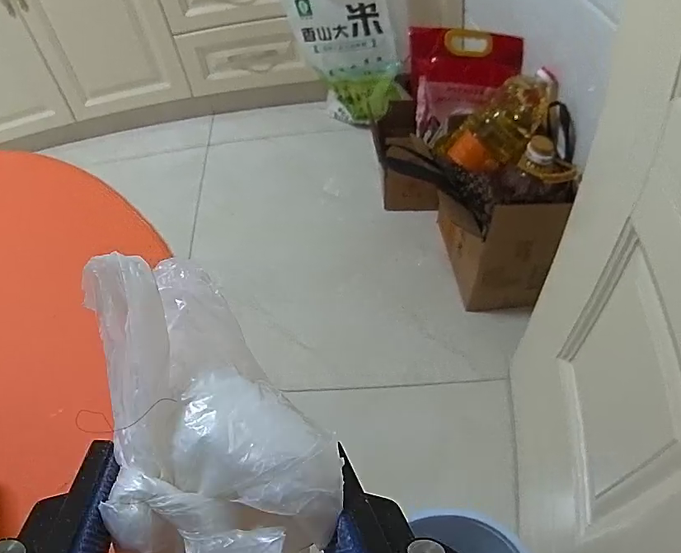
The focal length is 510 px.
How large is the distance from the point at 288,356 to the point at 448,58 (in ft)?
2.318

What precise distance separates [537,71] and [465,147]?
9.68 inches

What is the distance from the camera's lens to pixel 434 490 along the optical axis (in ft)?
2.715

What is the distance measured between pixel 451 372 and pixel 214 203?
2.388 ft

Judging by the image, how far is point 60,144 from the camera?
60.04 inches

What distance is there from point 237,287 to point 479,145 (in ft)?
1.958

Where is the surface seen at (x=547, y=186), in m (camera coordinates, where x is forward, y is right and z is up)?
(0.827, 0.365, 0.158)

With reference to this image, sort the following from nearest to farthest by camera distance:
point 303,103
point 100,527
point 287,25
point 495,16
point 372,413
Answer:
point 100,527 → point 372,413 → point 495,16 → point 287,25 → point 303,103

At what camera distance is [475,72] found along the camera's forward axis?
99.7 centimetres

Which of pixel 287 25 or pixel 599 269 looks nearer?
pixel 599 269

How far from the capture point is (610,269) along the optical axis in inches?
20.65

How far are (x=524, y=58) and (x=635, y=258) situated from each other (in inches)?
25.66

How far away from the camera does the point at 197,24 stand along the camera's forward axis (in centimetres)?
127.2

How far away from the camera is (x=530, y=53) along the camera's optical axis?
36.27 inches

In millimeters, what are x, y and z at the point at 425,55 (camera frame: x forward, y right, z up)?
(997, 200, 461)

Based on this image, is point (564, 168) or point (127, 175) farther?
point (127, 175)

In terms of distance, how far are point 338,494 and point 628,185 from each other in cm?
50.2

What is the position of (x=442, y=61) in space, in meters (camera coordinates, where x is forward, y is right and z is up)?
(0.997, 0.234, 0.449)

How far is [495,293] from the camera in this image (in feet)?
3.254

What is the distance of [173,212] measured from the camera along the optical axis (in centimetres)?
127.5

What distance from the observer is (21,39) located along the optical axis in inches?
47.19

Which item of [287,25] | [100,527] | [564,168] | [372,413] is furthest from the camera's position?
[287,25]

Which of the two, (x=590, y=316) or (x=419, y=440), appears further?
(x=419, y=440)
